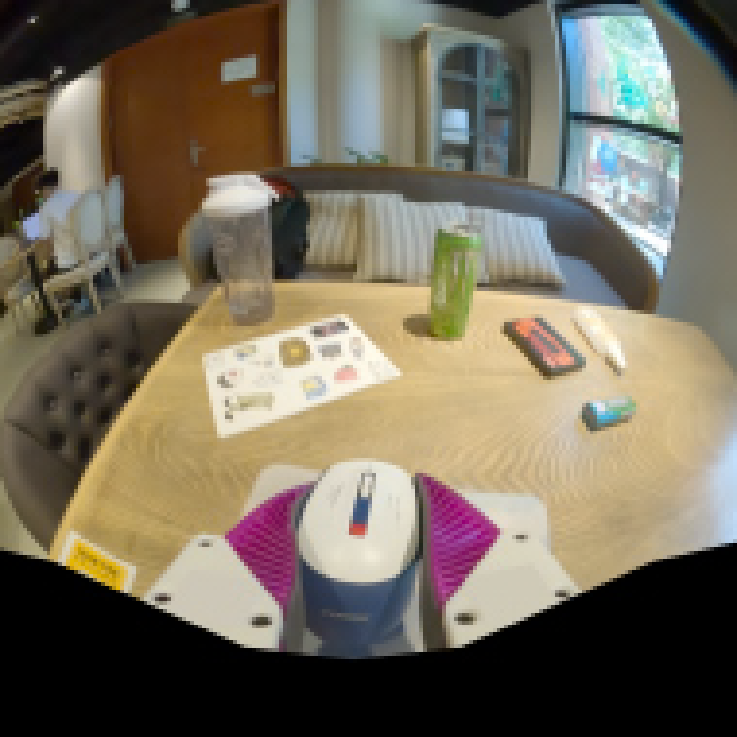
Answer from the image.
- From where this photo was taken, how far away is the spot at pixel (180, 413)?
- Roughly 342 millimeters from the viewpoint.
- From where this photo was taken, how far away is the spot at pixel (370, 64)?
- Roughly 1888 millimeters from the viewpoint.
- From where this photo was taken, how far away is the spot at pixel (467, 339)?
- Roughly 459 millimeters from the viewpoint.
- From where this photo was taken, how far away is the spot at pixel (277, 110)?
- Roughly 2189 millimeters from the viewpoint.
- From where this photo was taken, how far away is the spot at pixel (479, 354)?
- Roughly 430 millimeters from the viewpoint.
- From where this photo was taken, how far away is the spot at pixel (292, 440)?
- Roughly 322 millimeters from the viewpoint.
